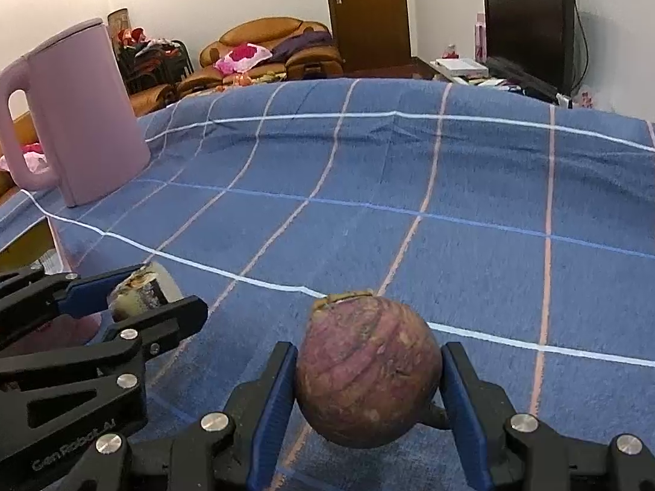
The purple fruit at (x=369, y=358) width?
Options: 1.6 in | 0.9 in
1.6 in
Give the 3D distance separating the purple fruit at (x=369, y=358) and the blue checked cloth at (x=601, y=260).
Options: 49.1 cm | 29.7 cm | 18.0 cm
18.0 cm
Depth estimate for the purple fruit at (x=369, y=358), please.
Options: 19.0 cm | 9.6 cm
9.6 cm
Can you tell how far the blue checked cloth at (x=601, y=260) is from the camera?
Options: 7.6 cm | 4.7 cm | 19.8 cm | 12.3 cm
19.8 cm
